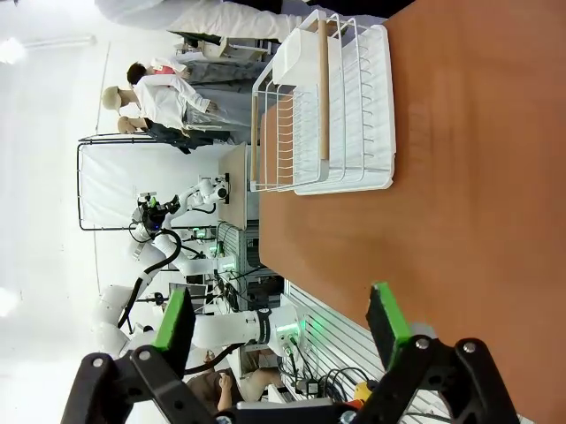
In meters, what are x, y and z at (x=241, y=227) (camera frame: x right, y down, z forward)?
(-0.280, 0.062, 2.138)

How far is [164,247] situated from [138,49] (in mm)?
4400

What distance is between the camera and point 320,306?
3.198 feet

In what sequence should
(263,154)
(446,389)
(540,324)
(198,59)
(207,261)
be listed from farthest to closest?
(198,59)
(207,261)
(263,154)
(540,324)
(446,389)

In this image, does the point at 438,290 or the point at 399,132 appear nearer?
the point at 438,290

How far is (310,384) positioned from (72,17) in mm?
5364

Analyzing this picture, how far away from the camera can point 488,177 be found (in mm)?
353

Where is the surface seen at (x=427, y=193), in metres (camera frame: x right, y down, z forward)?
(0.221, -0.037, 0.458)

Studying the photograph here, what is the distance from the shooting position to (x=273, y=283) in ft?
8.39

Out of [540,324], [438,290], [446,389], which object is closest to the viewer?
[446,389]

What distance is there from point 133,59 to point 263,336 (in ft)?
15.58

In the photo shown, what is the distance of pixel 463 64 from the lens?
367 millimetres

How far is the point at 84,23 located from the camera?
11.583 ft

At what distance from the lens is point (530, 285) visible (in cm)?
29.1

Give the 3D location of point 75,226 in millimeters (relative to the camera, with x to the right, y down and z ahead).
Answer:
(-2860, 114, 3767)

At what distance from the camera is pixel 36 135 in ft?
11.69

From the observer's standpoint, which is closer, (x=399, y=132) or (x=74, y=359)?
(x=399, y=132)

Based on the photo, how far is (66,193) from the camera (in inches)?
147.09

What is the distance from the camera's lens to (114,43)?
12.966 feet

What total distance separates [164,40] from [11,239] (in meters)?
3.81

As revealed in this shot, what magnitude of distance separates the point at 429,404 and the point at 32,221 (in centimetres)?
486.1

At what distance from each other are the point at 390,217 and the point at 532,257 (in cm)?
27.6

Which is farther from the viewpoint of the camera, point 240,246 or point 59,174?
point 59,174
